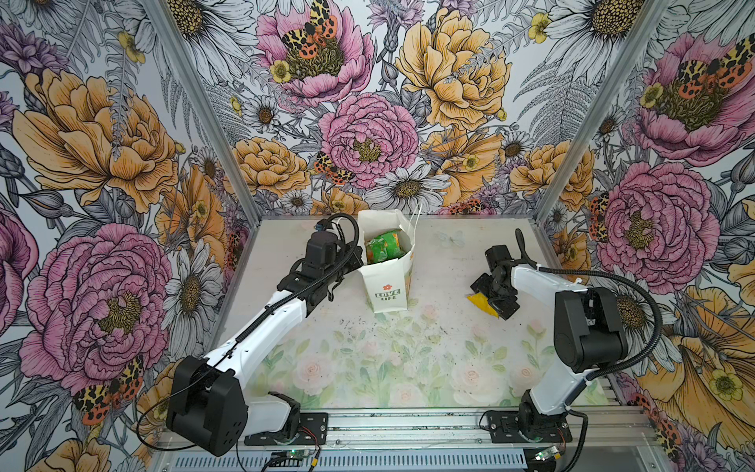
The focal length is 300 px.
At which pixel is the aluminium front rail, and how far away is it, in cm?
(438, 429), 76.9 cm
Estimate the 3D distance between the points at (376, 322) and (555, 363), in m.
0.515
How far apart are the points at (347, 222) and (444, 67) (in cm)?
54.9
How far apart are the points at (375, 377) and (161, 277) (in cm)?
61.5
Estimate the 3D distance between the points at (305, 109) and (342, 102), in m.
0.118
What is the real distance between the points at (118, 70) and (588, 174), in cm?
129.7
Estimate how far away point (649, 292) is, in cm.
76.7
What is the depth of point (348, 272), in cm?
74.5
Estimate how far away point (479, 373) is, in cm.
84.8
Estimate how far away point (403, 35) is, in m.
0.789
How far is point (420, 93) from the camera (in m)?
0.900
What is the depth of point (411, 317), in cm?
95.6
